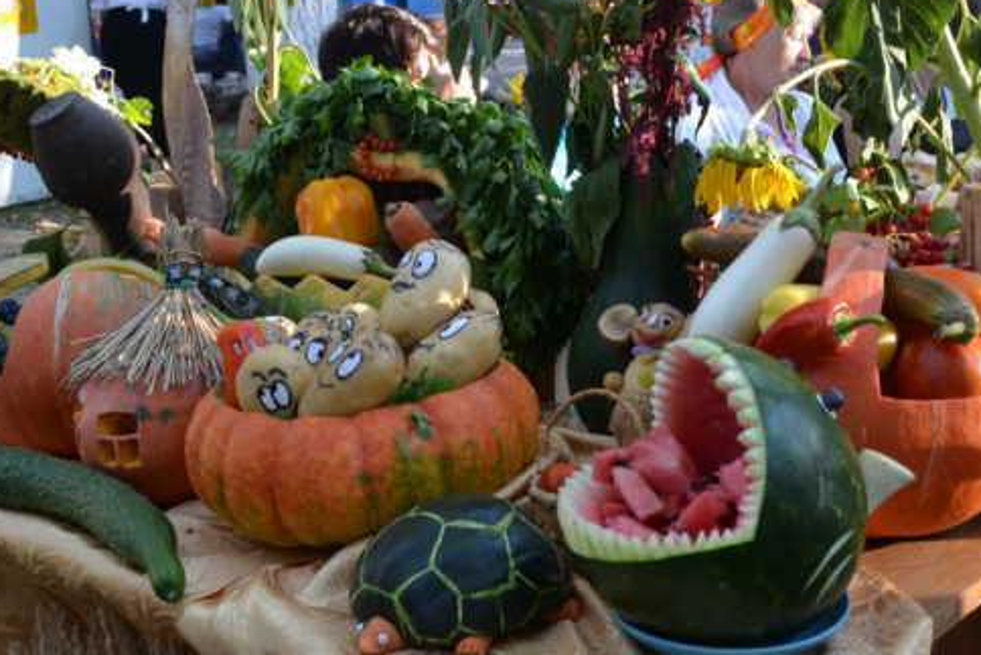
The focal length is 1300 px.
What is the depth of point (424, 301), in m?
1.794
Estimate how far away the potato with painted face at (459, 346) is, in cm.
175.2
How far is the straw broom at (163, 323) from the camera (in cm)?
196.6
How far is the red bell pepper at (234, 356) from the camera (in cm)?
187.4
